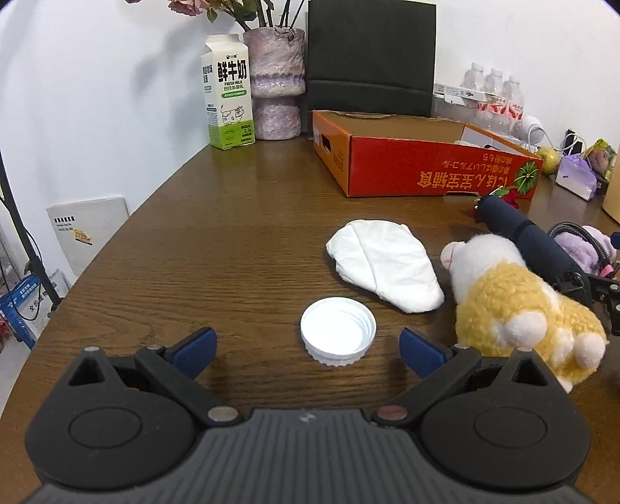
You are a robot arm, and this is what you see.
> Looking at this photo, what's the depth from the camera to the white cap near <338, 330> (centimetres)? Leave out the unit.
15.1
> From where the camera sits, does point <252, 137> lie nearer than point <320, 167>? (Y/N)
N.
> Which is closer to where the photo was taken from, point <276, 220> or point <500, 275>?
point <500, 275>
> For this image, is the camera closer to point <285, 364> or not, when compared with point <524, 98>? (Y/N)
Y.
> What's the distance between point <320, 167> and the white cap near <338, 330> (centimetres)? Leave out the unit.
30.8
